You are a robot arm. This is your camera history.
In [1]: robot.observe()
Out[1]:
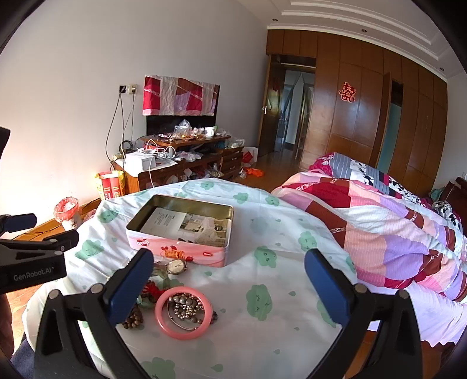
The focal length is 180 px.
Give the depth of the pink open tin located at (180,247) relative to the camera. 0.29 m
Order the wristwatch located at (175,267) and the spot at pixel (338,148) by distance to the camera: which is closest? the wristwatch located at (175,267)
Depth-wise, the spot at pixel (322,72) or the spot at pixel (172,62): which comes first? the spot at pixel (172,62)
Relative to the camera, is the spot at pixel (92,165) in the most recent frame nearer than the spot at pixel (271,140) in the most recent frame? yes
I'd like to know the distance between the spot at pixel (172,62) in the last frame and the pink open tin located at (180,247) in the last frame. 1.83 m
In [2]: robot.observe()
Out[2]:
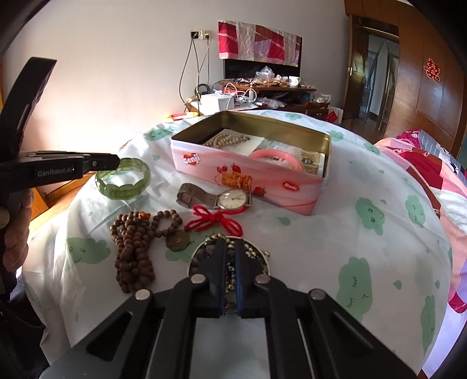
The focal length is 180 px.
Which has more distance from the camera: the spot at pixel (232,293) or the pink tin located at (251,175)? the pink tin located at (251,175)
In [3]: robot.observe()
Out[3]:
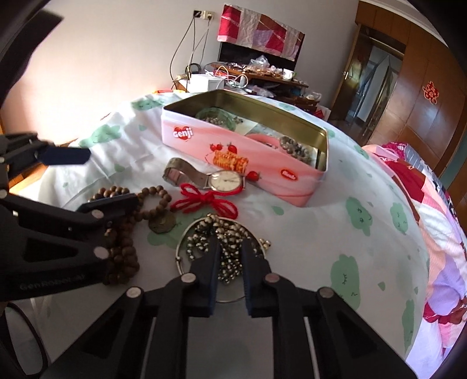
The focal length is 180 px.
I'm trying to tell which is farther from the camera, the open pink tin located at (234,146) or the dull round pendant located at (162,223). the open pink tin
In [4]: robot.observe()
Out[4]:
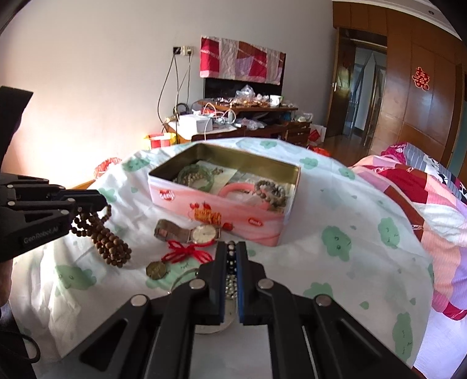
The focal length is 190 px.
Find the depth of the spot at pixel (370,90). 3.27 m
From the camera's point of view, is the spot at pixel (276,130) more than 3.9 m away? no
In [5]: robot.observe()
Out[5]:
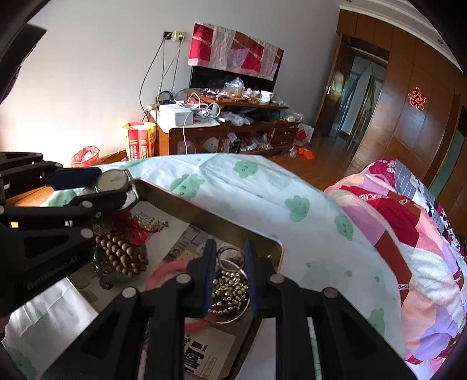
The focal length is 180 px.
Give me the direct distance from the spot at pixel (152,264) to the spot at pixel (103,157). 1.42 m
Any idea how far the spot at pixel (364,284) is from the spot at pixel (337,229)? 0.11 m
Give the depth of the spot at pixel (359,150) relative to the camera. 2.19 m
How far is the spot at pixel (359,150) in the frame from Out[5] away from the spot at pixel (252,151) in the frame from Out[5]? 2.02 m
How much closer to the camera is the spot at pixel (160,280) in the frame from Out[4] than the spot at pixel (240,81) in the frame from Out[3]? 0.91 m
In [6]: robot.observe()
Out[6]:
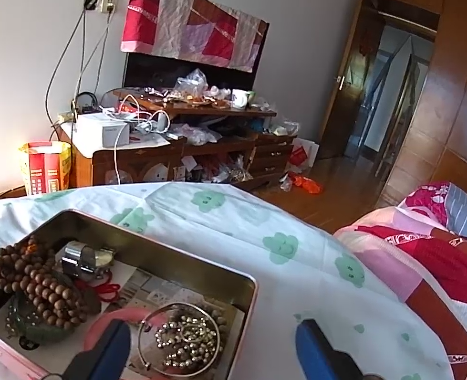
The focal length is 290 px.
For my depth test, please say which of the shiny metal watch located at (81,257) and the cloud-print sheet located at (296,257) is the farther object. the cloud-print sheet
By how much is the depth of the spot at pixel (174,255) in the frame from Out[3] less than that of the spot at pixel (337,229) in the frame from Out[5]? 0.13 m
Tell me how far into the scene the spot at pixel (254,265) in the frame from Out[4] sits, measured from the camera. 0.09 m
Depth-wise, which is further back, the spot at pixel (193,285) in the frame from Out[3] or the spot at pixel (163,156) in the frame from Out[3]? the spot at pixel (163,156) in the frame from Out[3]
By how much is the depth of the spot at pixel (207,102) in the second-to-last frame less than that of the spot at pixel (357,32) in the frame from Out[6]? 1.49 m
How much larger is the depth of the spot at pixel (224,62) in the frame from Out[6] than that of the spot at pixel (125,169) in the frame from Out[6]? 0.48 m
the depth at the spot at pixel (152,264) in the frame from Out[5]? 0.17 m
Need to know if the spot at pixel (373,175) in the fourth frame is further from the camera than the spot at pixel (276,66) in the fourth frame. no
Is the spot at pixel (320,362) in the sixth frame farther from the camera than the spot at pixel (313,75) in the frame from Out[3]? no
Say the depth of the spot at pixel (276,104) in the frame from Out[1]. 3.45 m
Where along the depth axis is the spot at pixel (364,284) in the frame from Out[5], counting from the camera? 0.18 m
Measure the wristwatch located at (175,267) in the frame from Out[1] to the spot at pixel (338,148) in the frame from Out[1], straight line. 3.04 m
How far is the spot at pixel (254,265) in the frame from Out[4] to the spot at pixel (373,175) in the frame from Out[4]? 0.59 m
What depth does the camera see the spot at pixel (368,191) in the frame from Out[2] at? 0.20 m
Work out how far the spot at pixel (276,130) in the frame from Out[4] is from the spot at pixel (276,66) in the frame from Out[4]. 0.70 m
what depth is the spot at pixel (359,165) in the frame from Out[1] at 1.49 m
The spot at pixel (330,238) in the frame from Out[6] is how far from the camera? 0.40 m
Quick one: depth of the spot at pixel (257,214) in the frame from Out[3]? 0.16 m
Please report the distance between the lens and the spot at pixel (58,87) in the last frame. 1.17 m
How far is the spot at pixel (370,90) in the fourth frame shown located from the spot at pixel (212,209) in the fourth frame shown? 5.25 m
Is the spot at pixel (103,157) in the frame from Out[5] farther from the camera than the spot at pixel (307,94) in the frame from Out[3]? no
